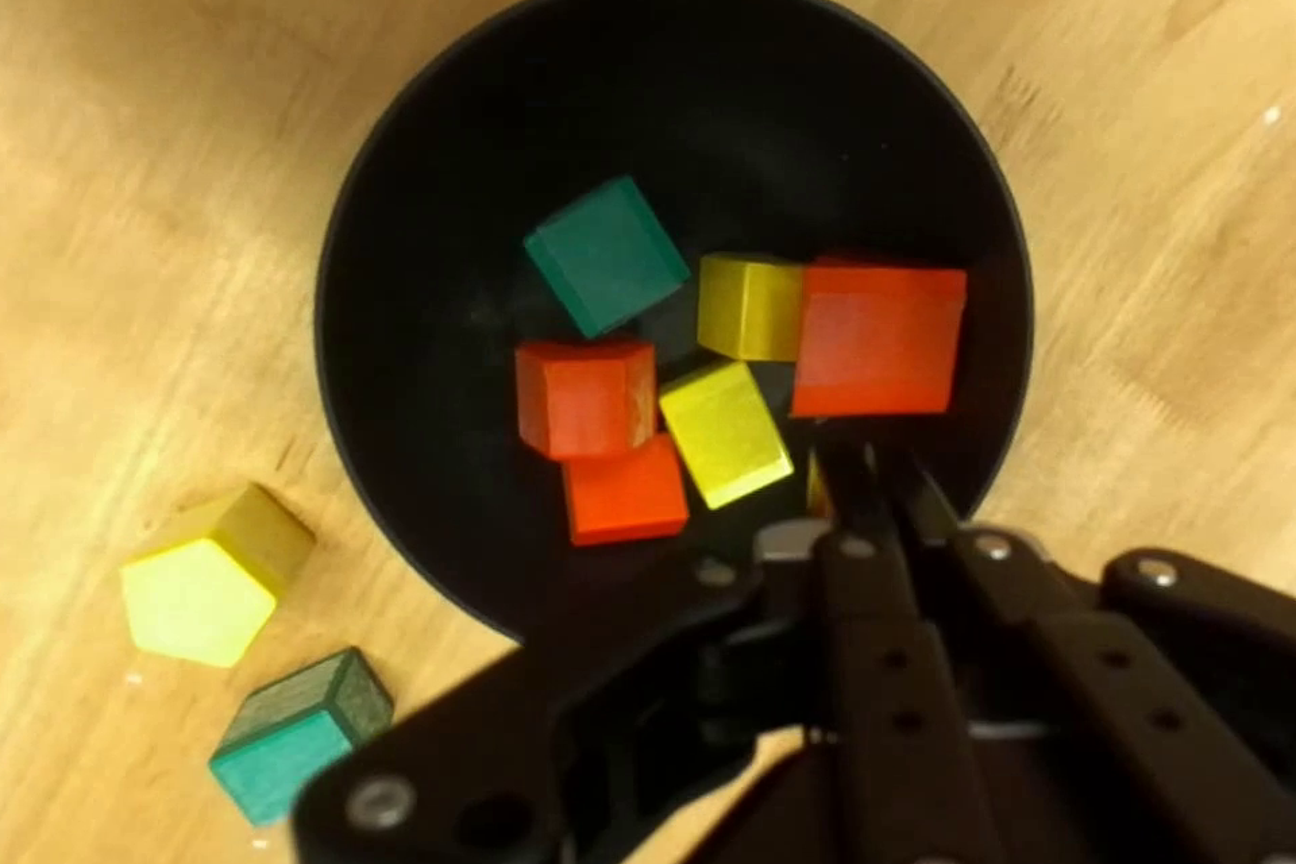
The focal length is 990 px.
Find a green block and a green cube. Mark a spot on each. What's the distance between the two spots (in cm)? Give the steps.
Green block: pixel (300, 736), depth ≈ 28.8 cm
Green cube: pixel (606, 259), depth ≈ 26.1 cm
Gap in the image plane ≈ 16.2 cm
Depth gap = 28.8 − 26.1 = 2.7 cm
Total distance = √(gap in the image plane² + depth gap²) = √(16.2² + 2.7²) = 16.4 cm
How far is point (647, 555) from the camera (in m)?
0.282
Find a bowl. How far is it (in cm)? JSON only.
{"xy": [442, 191], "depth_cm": 25.1}
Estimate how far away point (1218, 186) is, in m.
0.300
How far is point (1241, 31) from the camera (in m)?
0.287
